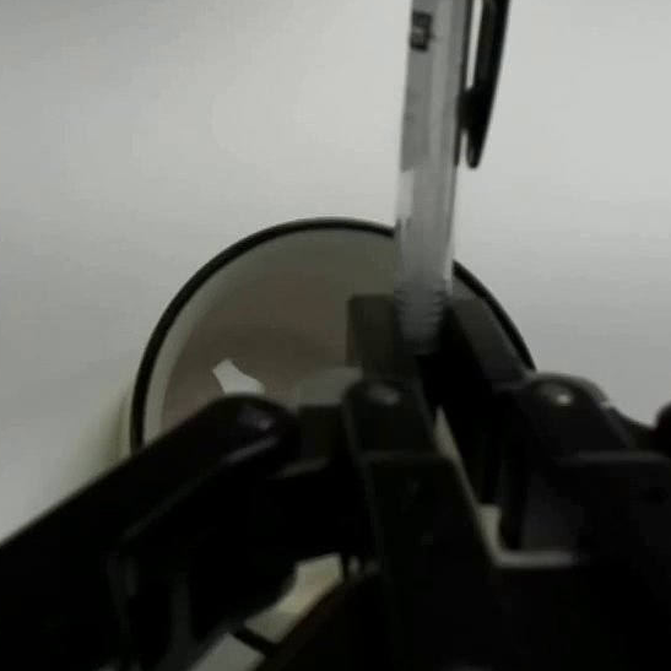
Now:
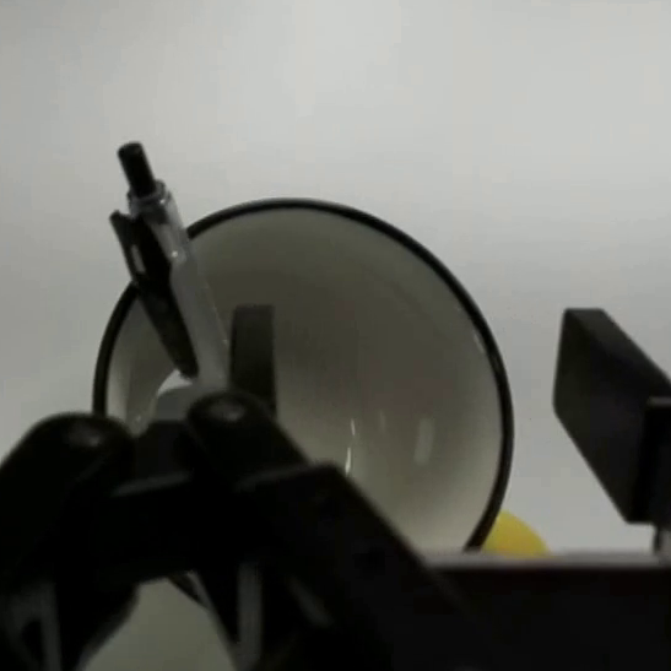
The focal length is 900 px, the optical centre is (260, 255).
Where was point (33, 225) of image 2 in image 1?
[89, 198]
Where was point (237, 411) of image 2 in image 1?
on the gripper
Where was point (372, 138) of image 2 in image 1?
hidden
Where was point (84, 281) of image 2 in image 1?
[132, 261]
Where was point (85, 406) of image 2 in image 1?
[118, 387]
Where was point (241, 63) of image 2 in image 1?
[316, 58]
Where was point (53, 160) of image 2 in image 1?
[116, 134]
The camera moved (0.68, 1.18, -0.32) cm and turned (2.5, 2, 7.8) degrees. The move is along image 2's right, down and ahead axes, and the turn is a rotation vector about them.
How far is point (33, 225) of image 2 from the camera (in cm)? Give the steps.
Match in image 1: (89, 198)
Lens distortion: small
Corrected for the turn = (89, 198) rotated by (-2.5, -2, -7.8) degrees = (53, 263)
Parallax in y = 263 − 225 = 38 px
Pixels from centre = 263 − 255 = 8 px
Depth = (focal length × move down − pixels from centre × move ahead) / parallax = (900 × 1.18 − 8 × (-0.32)) / 38 = (1062 − (-2.56)) / 38 = 1064.56 / 38 = 28.0 cm
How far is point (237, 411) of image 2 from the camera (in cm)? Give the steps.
Match in image 1: it moves with the camera, so can't triangulate
Depth ≈ 12.4 cm
